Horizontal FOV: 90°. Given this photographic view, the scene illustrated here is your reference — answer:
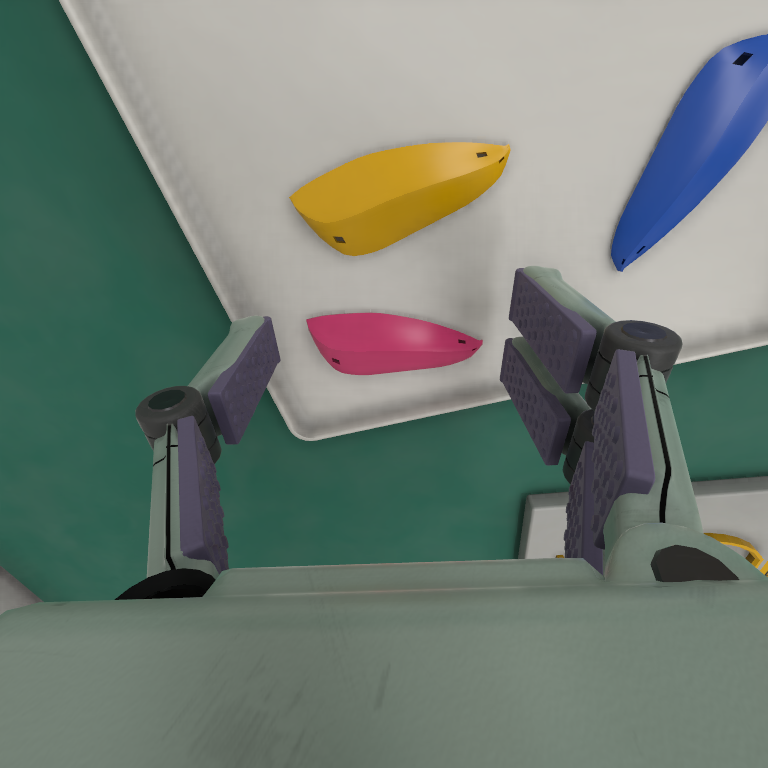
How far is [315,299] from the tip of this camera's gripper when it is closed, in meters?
0.051

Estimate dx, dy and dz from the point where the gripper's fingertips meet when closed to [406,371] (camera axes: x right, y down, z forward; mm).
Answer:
(8, 6, 52)

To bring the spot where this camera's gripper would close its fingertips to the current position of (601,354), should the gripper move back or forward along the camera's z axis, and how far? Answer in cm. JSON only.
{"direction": "back", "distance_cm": 4.3}

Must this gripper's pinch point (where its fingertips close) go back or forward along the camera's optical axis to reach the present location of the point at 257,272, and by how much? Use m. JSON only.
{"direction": "forward", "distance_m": 0.025}

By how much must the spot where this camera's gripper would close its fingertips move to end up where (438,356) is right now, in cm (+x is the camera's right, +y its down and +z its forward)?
(2.2, -0.1, 4.1)

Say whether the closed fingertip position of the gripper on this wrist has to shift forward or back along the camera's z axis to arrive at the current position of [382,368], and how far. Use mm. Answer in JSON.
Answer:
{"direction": "forward", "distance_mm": 46}

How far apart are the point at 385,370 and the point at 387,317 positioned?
2.6 cm

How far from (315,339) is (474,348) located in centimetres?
7.1

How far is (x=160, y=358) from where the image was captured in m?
0.182

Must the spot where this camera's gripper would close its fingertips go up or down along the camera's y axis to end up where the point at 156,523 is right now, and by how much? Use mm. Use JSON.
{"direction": "down", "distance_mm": 37}

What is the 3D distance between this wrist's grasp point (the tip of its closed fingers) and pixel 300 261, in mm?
56

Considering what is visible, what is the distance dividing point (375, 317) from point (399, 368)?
0.089 feet

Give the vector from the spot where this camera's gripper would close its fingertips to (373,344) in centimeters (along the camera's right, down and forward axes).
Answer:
(-0.7, -0.6, 3.7)

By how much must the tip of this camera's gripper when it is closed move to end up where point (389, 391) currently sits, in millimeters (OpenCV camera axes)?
(0, 15, 58)

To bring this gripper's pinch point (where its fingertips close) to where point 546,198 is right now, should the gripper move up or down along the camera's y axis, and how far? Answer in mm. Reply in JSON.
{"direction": "up", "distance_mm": 56}

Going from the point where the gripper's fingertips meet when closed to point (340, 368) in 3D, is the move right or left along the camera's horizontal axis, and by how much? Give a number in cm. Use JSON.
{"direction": "left", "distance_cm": 2.3}

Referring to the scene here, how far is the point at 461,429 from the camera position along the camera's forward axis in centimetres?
20.7

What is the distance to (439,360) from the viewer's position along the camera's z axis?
0.569 ft

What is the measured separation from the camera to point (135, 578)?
28.8 centimetres

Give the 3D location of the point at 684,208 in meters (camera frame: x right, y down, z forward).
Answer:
(0.110, -0.064, 0.139)
